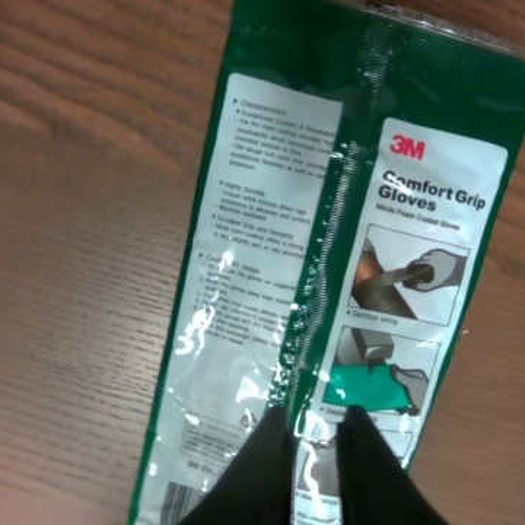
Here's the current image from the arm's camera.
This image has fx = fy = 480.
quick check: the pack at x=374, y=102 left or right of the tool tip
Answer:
right
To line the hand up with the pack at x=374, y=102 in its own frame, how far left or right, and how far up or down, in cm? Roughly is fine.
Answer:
right by 3 and up by 4
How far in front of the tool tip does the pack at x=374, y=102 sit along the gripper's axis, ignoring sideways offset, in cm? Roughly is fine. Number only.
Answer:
15
